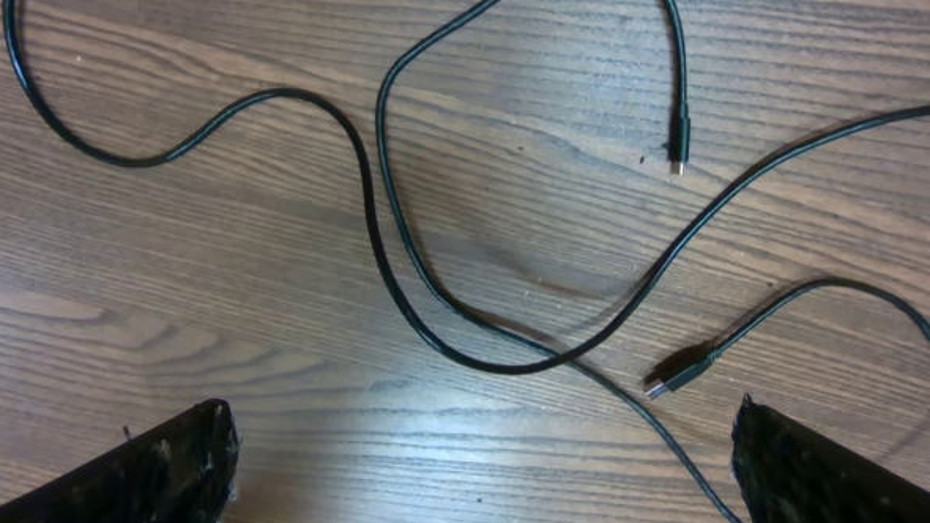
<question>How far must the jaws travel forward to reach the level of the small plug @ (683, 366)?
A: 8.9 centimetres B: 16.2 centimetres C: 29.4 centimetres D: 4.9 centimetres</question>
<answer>B</answer>
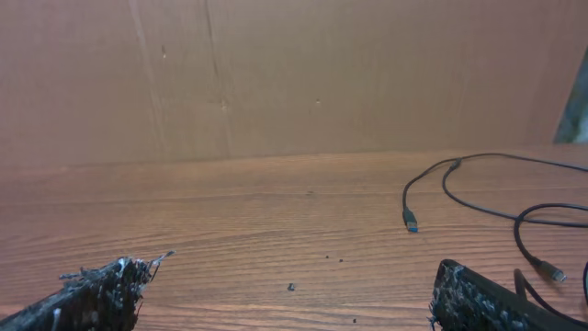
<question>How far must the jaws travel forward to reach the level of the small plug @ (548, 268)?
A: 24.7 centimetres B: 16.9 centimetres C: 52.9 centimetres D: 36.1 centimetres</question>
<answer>B</answer>
